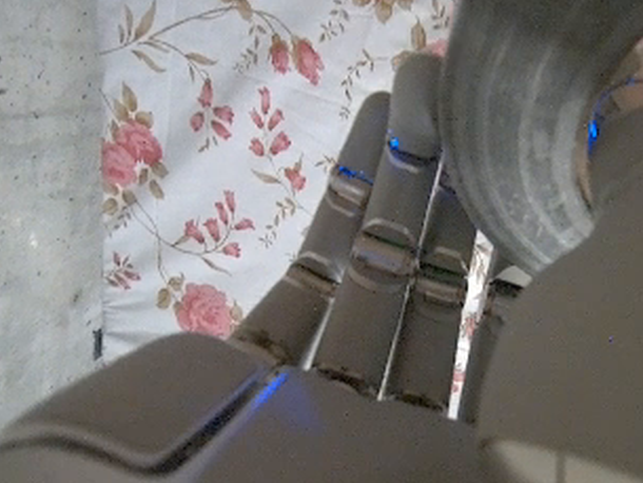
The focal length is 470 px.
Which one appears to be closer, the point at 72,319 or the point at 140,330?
the point at 140,330

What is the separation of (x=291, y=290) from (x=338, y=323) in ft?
0.047

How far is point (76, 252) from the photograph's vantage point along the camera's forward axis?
0.881 meters

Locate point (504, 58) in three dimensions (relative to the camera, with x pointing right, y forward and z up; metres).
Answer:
(0.030, 0.073, 0.027)

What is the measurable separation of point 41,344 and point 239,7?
0.632m

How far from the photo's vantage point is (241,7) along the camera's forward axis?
53.7cm

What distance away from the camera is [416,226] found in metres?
0.122

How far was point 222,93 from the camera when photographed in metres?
0.574

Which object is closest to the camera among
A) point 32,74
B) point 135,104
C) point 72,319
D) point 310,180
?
point 310,180

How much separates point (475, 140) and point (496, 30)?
2.0cm

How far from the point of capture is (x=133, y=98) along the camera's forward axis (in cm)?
61.8

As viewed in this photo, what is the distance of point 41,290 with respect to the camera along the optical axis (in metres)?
0.842

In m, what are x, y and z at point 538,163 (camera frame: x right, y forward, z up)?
(0.042, 0.085, 0.014)

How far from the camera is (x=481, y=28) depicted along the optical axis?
0.237ft

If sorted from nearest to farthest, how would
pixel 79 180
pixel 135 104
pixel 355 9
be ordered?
pixel 355 9 < pixel 135 104 < pixel 79 180

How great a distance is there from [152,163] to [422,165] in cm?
56.2

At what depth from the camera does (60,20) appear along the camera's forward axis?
0.694 metres

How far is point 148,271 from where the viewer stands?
0.687 metres

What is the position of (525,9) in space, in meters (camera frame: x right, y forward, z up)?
(0.030, 0.066, 0.031)

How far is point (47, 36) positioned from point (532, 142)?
28.78 inches

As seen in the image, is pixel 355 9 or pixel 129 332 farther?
pixel 129 332

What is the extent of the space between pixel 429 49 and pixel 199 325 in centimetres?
44.0

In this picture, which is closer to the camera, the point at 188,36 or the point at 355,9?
the point at 355,9
